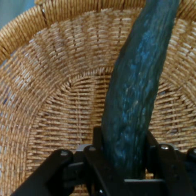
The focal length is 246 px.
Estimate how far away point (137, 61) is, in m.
0.149
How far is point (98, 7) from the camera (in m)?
0.223
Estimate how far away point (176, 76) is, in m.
0.235
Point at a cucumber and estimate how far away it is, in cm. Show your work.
Position in the image: (135, 94)
Endpoints: (110, 80), (157, 90)
Span in the image = sqrt((157 - 110)^2 + (90 - 80)^2) = 48 px
Real span: about 3.0 cm
Distance from the camera = focal length * real span / span in the image = 246 * 3.0 / 48 = 15.4 cm
